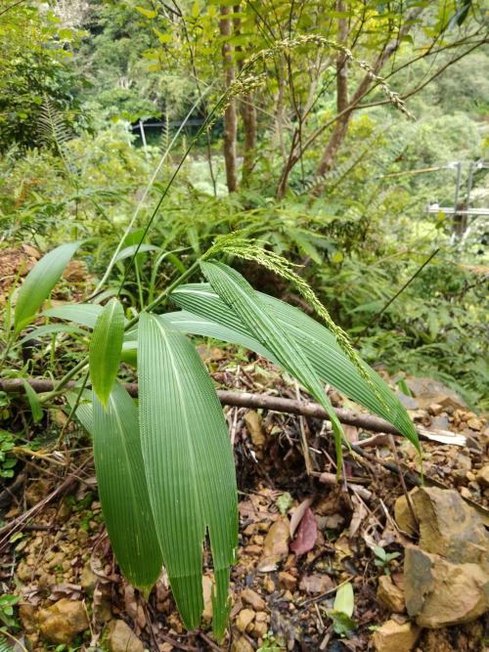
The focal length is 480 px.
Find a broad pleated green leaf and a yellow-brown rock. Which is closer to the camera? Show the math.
Broad pleated green leaf: pixel (185, 465), depth ≈ 52.4 cm
Yellow-brown rock: pixel (63, 621), depth ≈ 68.5 cm
Depths: 52.4 < 68.5
Answer: broad pleated green leaf
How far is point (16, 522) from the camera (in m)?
0.79
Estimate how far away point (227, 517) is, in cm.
53.0
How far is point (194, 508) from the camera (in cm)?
50.8
